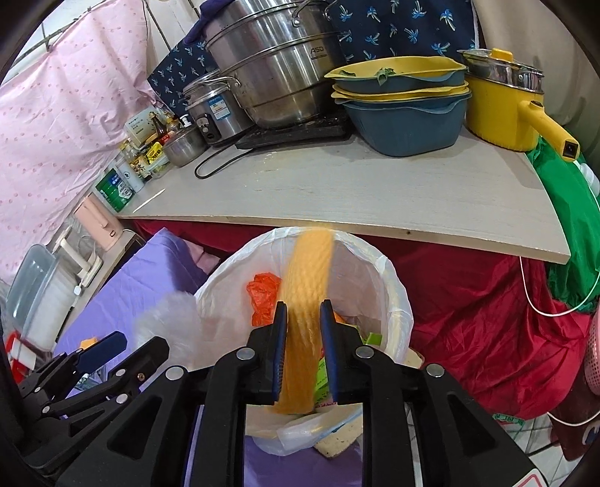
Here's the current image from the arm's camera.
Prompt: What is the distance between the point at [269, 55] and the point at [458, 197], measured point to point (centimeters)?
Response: 38.8 cm

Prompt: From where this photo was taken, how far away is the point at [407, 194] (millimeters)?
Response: 259 mm

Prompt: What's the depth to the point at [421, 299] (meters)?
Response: 0.479 m

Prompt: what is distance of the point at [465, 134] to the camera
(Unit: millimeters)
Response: 310 mm

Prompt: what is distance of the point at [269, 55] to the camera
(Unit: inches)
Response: 12.0 in

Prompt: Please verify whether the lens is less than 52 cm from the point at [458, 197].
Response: Yes

